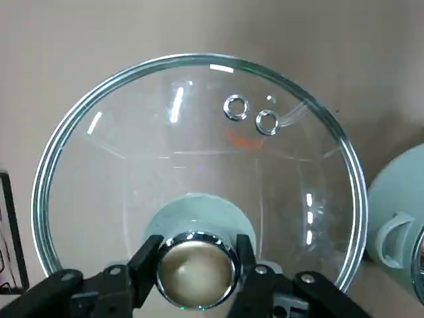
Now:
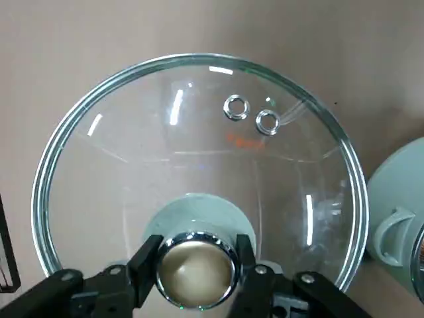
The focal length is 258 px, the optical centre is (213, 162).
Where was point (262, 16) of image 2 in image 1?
[268, 28]
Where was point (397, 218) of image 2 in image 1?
[398, 221]
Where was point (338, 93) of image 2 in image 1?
[340, 101]
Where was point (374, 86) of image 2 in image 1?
[375, 95]
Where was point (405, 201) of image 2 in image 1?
[405, 206]
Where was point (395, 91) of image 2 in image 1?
[395, 99]
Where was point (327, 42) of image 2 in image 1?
[330, 52]
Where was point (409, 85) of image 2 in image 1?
[408, 94]
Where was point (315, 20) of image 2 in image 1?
[318, 32]
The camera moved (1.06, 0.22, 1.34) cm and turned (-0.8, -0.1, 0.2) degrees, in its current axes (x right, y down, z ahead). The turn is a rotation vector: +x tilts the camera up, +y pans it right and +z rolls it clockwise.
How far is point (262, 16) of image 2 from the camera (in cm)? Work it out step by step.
Match in image 1: (268, 28)
Lens distortion: small
Without the rotation = (268, 28) rotated by (0.8, 0.1, -0.2) degrees = (268, 23)
Disparity in y = 23 − 16 = 7 px, too small to triangulate
Depth ≈ 35.2 cm
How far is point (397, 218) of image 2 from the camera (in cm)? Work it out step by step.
Match in image 1: (398, 221)
Lens distortion: small
Without the rotation = (398, 221) rotated by (0.8, 0.1, -0.2) degrees = (398, 217)
Disparity in x = 398 − 397 = 1 px, too small to triangulate
Depth ≈ 31.1 cm
